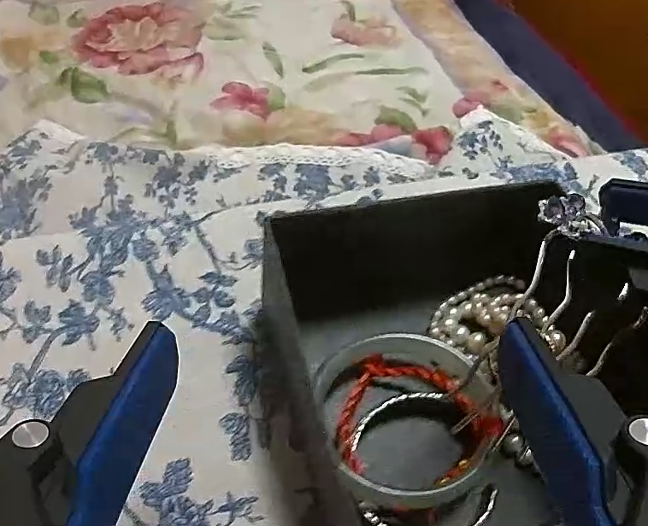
**Question:** Give me the difference in range between the spot at 87,127 and the spot at 348,366, the first being farther. (Unit: centimeters)
**Answer:** 48.1

**Question:** In the actual world, the spot at 272,180 is how far from the spot at 321,432? (Unit: centimeters)
**Answer:** 52.1

**Question:** I'm wondering how far the spot at 348,366 is from the spot at 87,127. (Unit: centimeters)
**Answer:** 63.9

